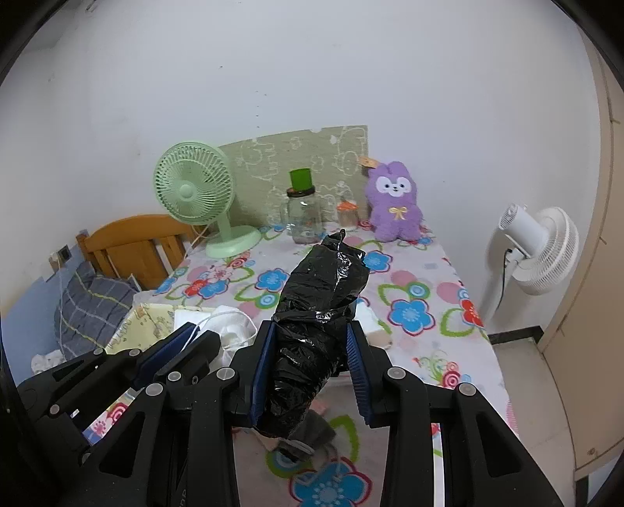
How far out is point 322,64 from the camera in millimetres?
467

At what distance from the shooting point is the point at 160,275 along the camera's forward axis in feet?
3.026

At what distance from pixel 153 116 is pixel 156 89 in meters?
0.102

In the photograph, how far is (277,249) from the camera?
620mm

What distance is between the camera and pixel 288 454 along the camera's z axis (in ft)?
0.637

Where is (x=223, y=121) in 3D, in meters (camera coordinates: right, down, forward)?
(-0.258, -0.433, 0.584)

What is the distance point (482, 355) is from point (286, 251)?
485mm

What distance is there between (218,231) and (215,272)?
27.5 centimetres

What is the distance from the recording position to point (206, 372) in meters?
0.111

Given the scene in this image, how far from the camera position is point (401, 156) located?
0.585m

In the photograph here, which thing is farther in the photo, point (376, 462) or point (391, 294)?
point (391, 294)

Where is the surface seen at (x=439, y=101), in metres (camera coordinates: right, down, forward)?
(0.356, -0.456, 0.472)

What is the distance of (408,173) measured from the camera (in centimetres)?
57.2

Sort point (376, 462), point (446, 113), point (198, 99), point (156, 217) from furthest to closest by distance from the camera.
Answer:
point (156, 217) > point (198, 99) > point (446, 113) > point (376, 462)

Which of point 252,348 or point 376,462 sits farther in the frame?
point 376,462

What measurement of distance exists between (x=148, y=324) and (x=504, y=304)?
125.4cm

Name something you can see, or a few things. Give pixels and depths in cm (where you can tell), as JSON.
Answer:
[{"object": "white cloth", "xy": [234, 324], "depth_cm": 15.5}, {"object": "black plastic bag roll", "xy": [324, 285], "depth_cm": 11.6}, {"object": "flowered table", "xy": [421, 312], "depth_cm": 36.4}, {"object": "white floor fan", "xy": [542, 250]}, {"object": "purple plush bunny", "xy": [396, 201], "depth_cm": 54.2}]

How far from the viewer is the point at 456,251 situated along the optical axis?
2.334 ft
